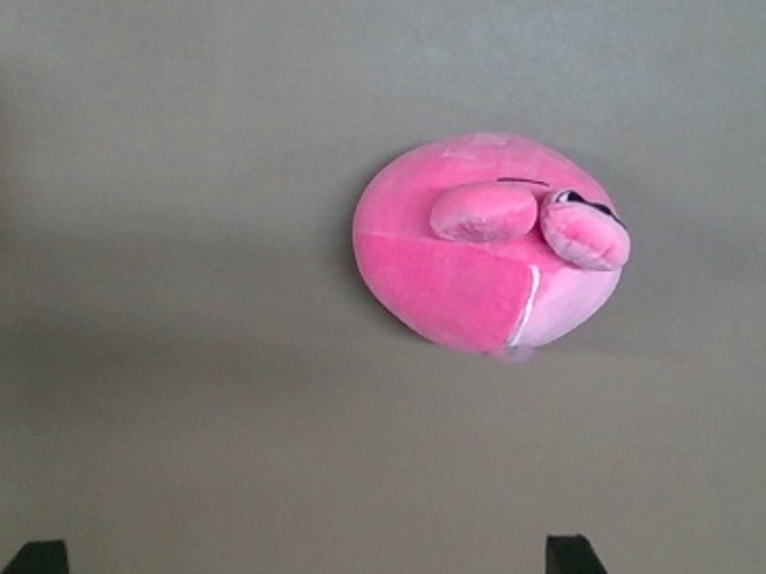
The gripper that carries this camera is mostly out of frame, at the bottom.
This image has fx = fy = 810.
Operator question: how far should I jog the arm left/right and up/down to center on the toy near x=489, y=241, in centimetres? 8.9 cm to the right and 3.4 cm up
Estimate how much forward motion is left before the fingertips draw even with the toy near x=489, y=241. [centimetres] approximately 31.8 cm
